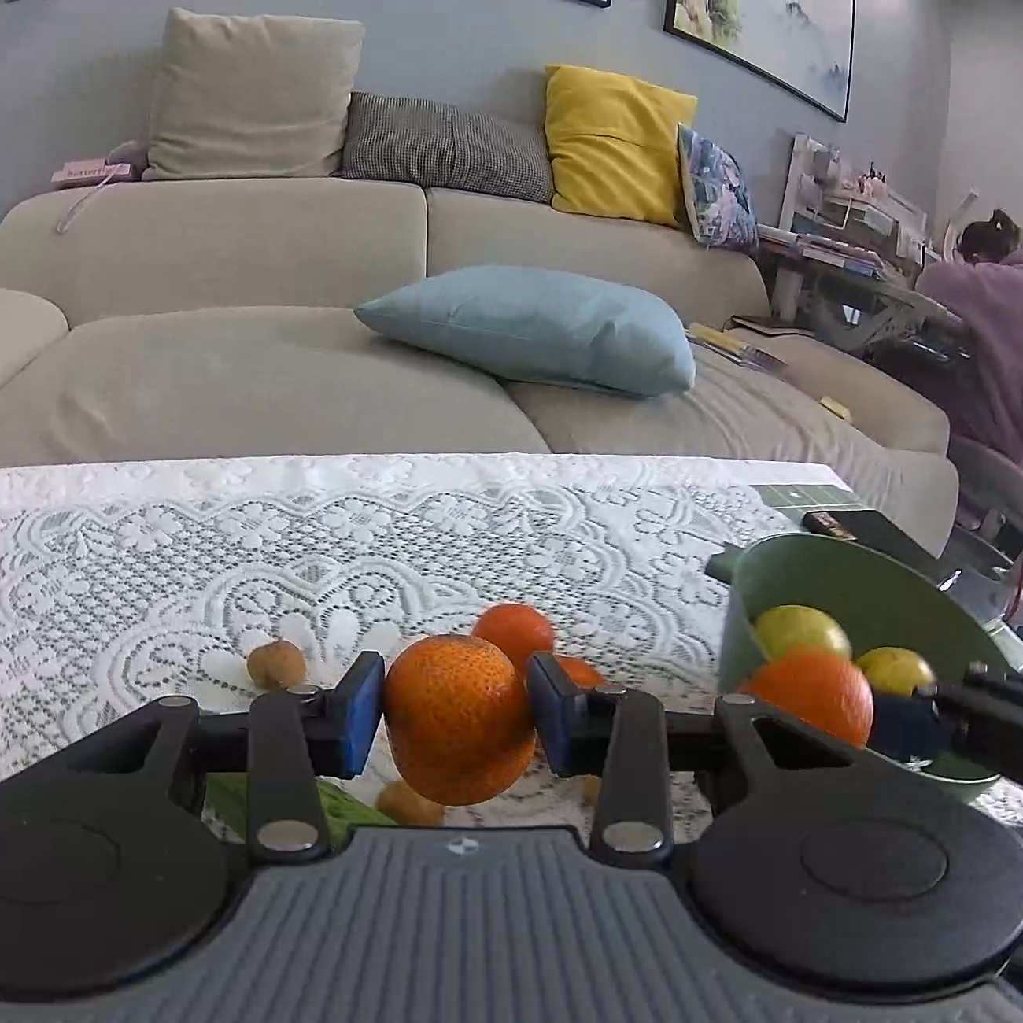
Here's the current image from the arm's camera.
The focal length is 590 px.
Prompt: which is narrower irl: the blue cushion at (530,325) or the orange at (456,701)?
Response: the orange

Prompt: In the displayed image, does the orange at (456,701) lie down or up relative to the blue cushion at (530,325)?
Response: down

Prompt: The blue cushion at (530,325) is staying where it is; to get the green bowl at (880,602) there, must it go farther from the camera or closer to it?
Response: farther

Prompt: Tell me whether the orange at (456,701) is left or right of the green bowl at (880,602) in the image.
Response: left

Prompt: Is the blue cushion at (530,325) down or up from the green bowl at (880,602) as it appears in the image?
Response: up

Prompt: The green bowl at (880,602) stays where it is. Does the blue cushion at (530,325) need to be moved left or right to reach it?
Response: right

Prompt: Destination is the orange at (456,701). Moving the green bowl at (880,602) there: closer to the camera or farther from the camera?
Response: closer

